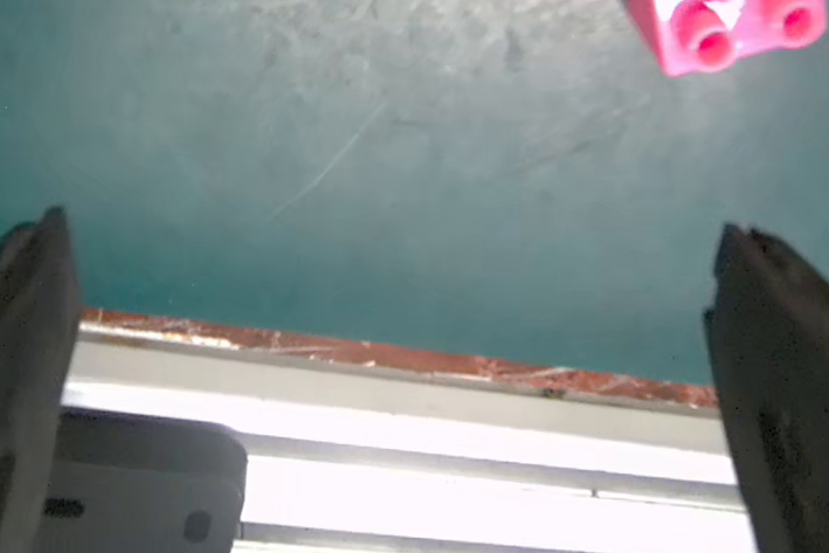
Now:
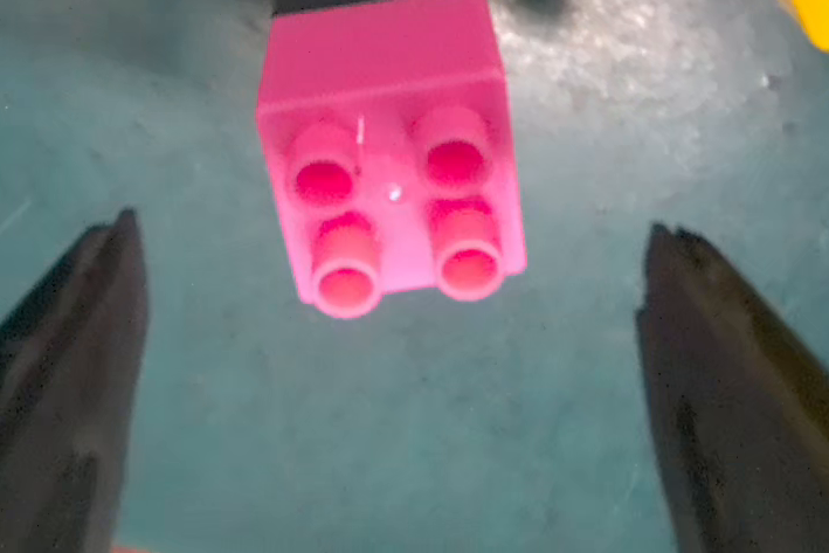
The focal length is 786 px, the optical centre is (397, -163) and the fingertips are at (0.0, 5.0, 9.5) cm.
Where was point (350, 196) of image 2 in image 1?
out of view
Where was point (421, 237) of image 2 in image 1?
[760, 4]
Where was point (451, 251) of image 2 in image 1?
[786, 13]
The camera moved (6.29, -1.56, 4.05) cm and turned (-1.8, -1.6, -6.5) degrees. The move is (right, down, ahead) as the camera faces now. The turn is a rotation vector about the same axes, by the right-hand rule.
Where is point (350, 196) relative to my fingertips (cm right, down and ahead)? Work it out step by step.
Same point in image 1: out of view, so can't triangulate
Depth by eye ≈ 9.7 cm
Right of the camera ≈ -0.6 cm
Down from the camera ≈ 4.1 cm
From the fingertips = (right, down, depth) - fingertips = (-0.6, 4.1, 9.7) - (0.0, 5.0, 9.5) = (-0.6, -0.9, 0.2) cm
Between the fingers? maybe
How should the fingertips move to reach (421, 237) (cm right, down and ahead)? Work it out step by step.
Same point in image 1: (760, 4)
Lens distortion: small
With the camera's turn undone = (760, 4) rotated by (1.8, 1.6, 6.5) degrees = (764, 22)
Parallax in x = 764 - 421 = 343 px
Pixels from centre = 764 - 397 = 367 px
Depth = (focal length × move right - pixels from centre × move ahead) / parallax = (786 × 6.29 - 367 × 4.05) / 343 = (4943.94 - 1486.35) / 343 = 3457.59 / 343 = 10.1 cm
Right of the camera ≈ 0.3 cm
Down from the camera ≈ 4.8 cm
From the fingertips = (right, down, depth) - fingertips = (0.3, 4.8, 10.1) - (0.0, 5.0, 9.5) = (0.3, -0.2, 0.6) cm
Between the fingers? maybe
